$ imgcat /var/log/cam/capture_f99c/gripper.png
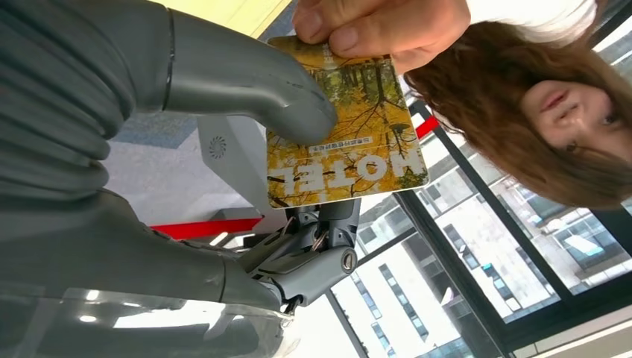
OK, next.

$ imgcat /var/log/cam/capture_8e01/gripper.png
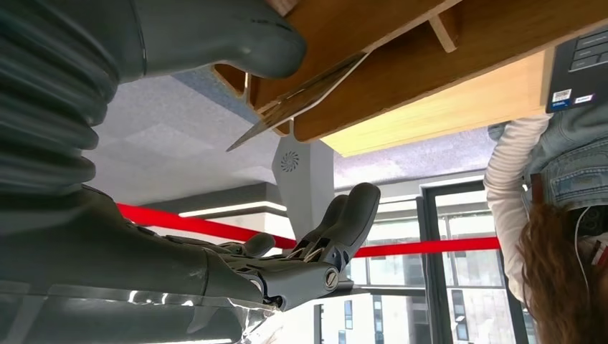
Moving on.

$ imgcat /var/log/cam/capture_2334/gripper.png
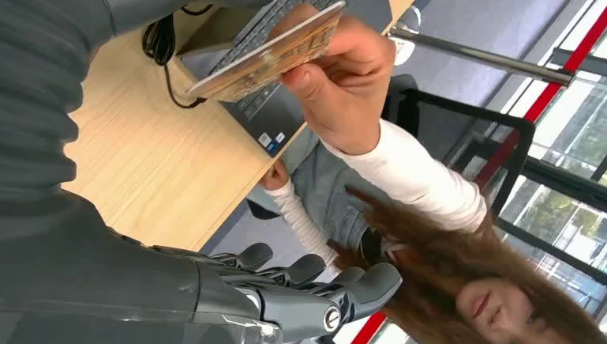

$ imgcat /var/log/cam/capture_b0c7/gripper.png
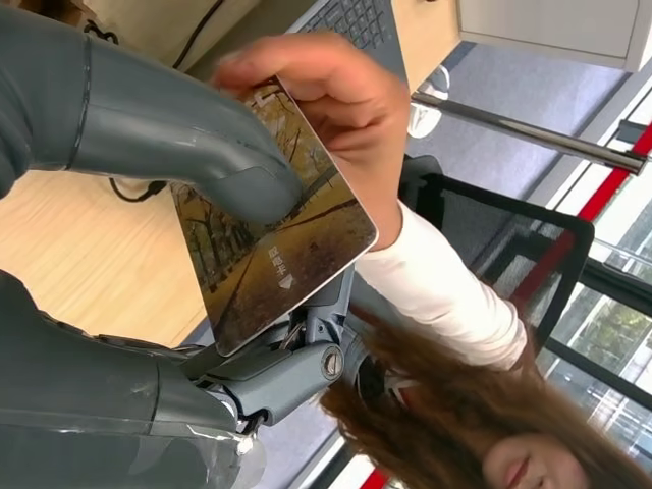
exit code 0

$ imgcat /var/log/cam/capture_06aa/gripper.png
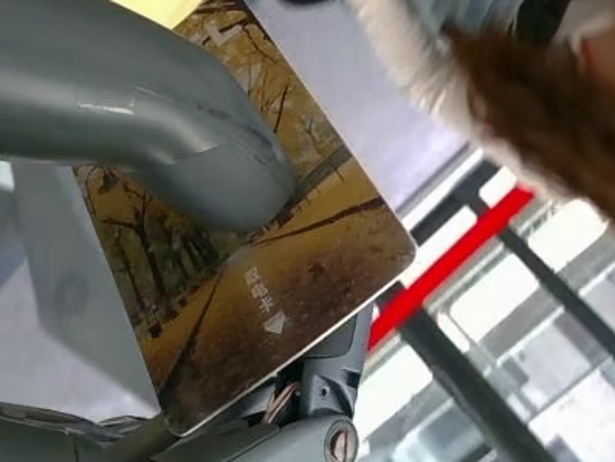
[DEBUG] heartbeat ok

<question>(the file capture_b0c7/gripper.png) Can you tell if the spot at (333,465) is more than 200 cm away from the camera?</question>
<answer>yes</answer>
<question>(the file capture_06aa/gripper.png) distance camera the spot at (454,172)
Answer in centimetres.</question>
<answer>340 cm</answer>
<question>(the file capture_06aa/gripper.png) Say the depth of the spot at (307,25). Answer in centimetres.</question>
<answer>199 cm</answer>
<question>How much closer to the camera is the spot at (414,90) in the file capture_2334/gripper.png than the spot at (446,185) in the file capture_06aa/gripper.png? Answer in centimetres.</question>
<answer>240 cm</answer>
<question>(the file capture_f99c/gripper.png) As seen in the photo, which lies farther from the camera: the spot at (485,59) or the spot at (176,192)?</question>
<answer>the spot at (176,192)</answer>
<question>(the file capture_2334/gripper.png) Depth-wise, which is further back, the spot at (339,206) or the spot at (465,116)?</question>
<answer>the spot at (465,116)</answer>
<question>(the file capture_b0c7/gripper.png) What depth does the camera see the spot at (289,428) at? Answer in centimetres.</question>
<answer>268 cm</answer>
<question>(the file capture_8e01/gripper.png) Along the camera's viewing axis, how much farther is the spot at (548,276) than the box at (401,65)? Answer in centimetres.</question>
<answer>41 cm</answer>
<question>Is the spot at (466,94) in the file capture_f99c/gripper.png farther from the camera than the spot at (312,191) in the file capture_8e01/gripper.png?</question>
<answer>no</answer>
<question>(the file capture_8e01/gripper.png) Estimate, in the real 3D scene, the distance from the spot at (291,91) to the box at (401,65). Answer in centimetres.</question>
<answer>5 cm</answer>
